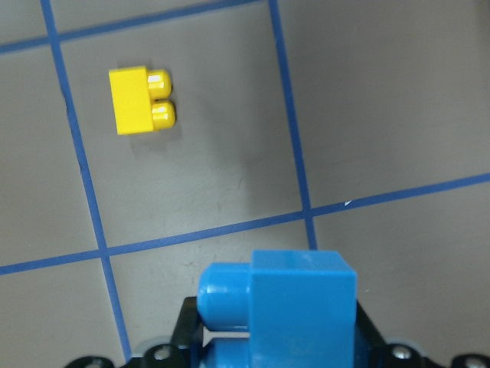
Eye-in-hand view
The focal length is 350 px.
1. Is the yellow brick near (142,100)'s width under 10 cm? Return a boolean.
true
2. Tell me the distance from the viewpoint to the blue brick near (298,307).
12.4 cm
